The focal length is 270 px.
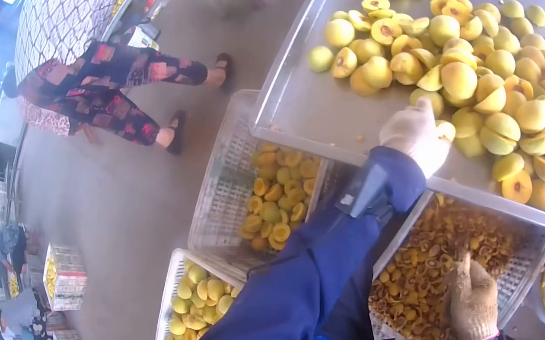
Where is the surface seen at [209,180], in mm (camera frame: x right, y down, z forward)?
(-192, 32, 800)

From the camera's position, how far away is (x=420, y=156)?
0.32m

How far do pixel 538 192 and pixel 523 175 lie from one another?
4.4 centimetres

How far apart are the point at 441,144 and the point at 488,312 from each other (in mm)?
270

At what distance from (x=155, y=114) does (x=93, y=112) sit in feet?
2.20

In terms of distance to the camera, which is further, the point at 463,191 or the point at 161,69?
the point at 161,69

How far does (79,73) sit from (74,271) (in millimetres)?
1572

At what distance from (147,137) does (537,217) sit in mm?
1303

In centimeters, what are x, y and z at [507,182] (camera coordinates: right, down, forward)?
(38.2, 2.0, 31.0)

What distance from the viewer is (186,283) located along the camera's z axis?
2.506 feet

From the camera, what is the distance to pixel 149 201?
4.083ft

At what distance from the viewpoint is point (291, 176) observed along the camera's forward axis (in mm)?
916

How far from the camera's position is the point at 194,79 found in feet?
3.42

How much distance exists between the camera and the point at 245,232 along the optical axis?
931 mm

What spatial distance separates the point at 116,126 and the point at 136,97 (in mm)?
889

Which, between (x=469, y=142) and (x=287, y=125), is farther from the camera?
(x=287, y=125)

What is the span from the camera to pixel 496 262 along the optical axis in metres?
0.50

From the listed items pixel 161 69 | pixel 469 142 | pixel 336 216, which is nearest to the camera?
pixel 336 216

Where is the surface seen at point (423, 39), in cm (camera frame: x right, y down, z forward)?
(29.6, -26.6, 42.4)

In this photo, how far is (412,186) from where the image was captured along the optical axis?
1.014 feet

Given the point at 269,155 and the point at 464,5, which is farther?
the point at 269,155

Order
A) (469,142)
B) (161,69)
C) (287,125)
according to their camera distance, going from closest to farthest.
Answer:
(469,142), (287,125), (161,69)

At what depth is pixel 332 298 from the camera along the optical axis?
0.31 metres
